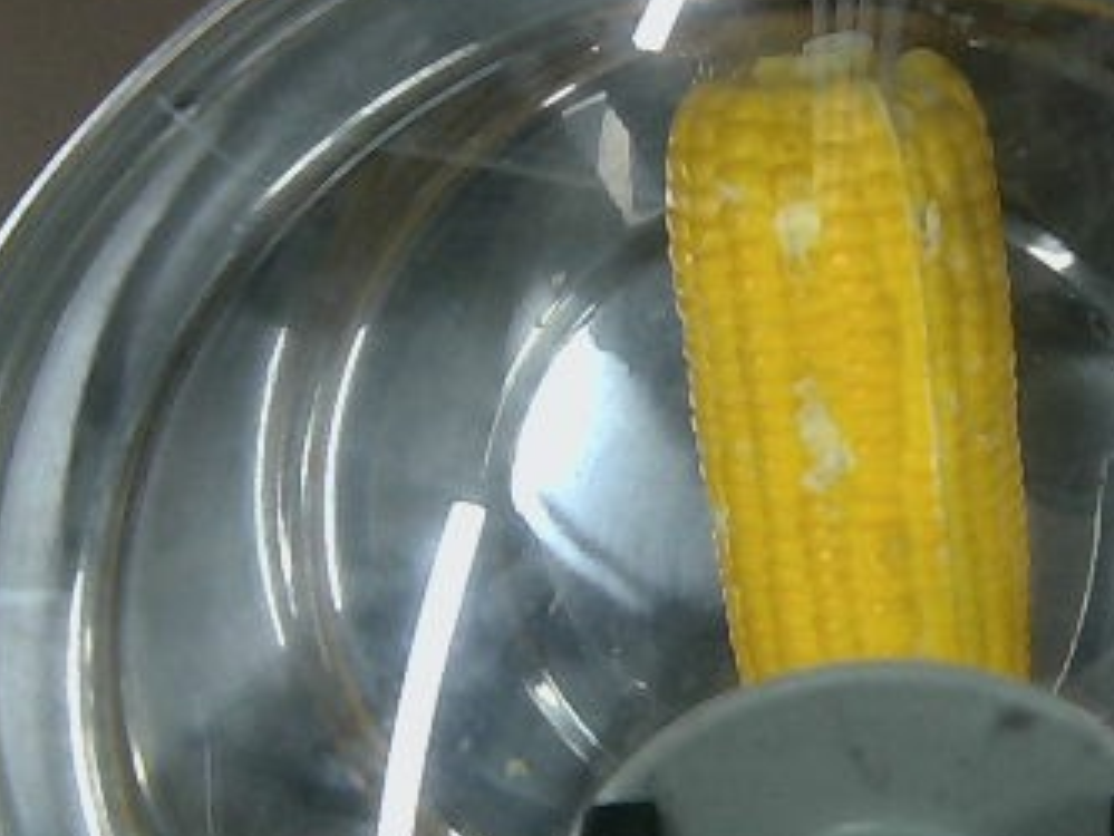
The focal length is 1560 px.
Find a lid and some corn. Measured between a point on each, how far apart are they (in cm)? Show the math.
Lid: at (296, 523), depth ≈ 25.3 cm
Corn: at (844, 392), depth ≈ 22.7 cm
Gap in the image plane ≈ 9.1 cm
Depth gap = 25.3 − 22.7 = 2.6 cm
Distance = √(gap in the image plane² + depth gap²) = √(9.1² + 2.6²) = 9.5 cm
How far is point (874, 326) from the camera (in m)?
0.225
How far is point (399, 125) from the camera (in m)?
0.202
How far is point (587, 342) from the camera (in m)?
0.283
